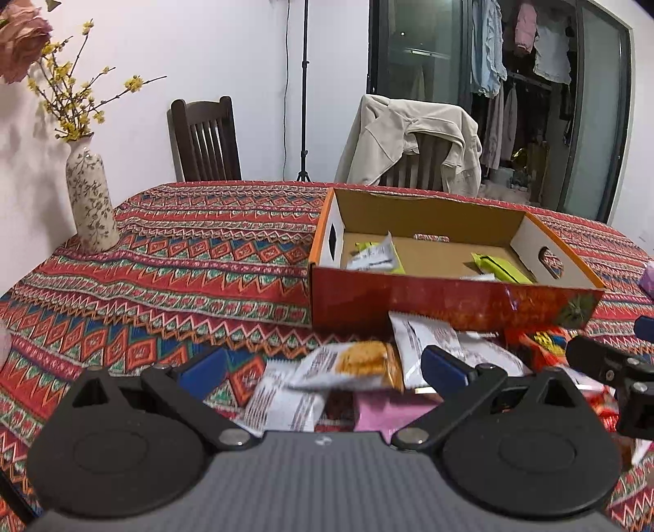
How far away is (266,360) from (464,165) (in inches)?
46.59

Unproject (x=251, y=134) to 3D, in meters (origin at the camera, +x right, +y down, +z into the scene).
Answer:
(-0.344, -0.652, 1.319)

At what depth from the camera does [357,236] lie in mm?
461

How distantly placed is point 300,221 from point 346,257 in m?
0.14

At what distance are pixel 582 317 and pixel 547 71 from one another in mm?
3150

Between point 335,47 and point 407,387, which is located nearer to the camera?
point 407,387

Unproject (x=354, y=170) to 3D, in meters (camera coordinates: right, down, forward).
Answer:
(0.123, -0.407, 1.171)

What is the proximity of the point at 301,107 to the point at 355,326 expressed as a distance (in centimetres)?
171.2

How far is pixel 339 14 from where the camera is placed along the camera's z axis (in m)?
1.36

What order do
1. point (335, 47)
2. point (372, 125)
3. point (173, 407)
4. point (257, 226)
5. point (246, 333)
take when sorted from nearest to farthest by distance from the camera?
point (173, 407), point (246, 333), point (257, 226), point (372, 125), point (335, 47)

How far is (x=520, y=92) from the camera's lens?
97.04 inches

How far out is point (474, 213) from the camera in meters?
0.43

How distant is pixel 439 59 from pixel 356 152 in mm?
1263

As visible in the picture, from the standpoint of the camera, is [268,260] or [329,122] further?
[329,122]

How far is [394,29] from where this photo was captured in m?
1.51

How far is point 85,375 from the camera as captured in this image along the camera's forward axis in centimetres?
7.0

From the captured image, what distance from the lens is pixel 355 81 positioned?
1625mm

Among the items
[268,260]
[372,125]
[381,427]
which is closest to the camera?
[381,427]

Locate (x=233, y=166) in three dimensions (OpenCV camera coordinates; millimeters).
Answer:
(-362, -425, 1136)

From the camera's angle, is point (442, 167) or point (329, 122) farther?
point (329, 122)

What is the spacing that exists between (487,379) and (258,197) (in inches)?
23.49

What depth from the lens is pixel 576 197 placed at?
189.3 cm

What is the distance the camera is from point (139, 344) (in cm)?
25.1
